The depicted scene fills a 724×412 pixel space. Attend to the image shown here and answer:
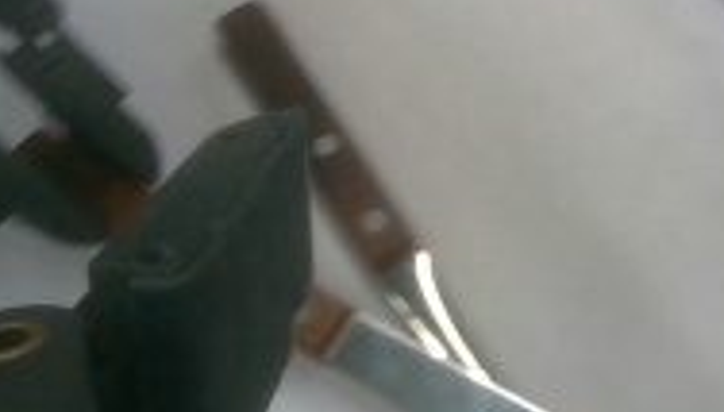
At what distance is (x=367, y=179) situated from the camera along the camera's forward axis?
215 mm

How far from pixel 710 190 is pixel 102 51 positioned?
0.18 m

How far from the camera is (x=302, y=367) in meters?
0.20

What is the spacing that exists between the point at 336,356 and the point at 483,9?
114 mm

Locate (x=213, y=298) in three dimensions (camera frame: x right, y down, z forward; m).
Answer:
(-0.012, 0.007, 0.073)

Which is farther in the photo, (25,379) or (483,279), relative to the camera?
(483,279)

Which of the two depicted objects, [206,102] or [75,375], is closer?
[75,375]

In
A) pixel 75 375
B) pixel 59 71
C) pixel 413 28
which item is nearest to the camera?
pixel 75 375

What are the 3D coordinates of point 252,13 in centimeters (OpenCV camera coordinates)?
(-3.2, -5.7, 24.9)

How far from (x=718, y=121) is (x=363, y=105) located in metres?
0.10

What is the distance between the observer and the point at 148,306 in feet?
0.22

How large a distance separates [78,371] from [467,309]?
0.14 metres

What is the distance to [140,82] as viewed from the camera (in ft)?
0.84

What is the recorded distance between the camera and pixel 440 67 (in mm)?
239

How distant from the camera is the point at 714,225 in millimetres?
198

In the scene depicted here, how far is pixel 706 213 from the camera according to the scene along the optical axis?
20.0cm

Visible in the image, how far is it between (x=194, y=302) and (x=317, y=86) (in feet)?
0.57

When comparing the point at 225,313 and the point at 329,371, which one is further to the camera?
the point at 329,371

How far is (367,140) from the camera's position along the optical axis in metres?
0.23

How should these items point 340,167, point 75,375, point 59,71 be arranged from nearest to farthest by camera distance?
point 75,375 < point 59,71 < point 340,167

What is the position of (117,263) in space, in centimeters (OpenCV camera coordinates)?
(-1.9, 0.4, 7.1)

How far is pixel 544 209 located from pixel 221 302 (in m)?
0.15

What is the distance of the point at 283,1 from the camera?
0.26 meters
